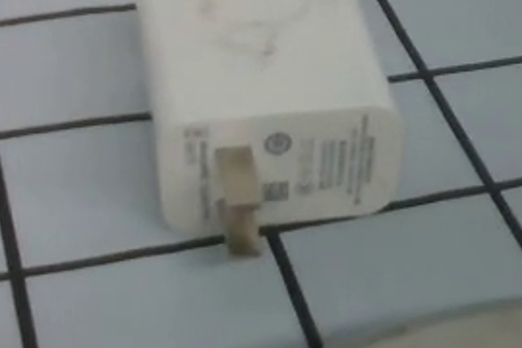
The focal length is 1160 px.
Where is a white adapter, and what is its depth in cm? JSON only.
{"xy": [277, 118], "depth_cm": 21.6}
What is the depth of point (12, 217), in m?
0.229
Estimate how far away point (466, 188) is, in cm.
24.9
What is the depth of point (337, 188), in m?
0.231
